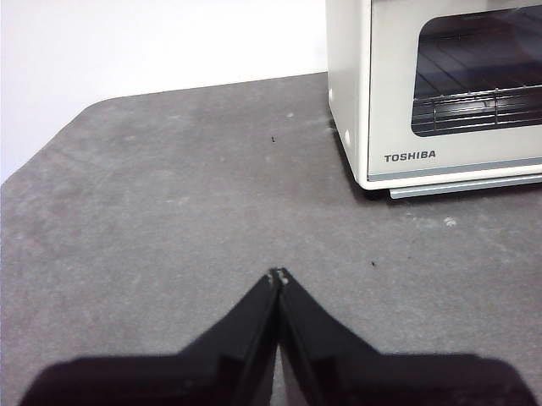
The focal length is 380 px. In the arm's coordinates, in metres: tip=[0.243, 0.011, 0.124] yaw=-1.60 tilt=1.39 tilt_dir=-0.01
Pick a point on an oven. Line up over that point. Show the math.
Oven: at (420, 133)
Where the gripper would land: below the image
Gap right in the image ≈ 0.110 m
Gap up in the image ≈ 0.203 m
Image right, in the arm's axes = (cos(yaw), sin(yaw)) = (cos(-1.60), sin(-1.60)) = (-0.029, -1.000)
Image up, in the arm's axes = (-sin(yaw), cos(yaw)) = (1.000, -0.029)
Move = gap right · image right + gap up · image up = 0.110 · (-0.029, -1.000) + 0.203 · (1.000, -0.029) = (0.200, -0.116) m
Goal = tip + move = (0.243, 0.011) + (0.200, -0.116) = (0.443, -0.105) m
Length of the move = √(0.200² + (-0.116)²) = 0.231 m
Lined up to begin with (within 0.02 m)? 0.231 ≥ 0.02, so no
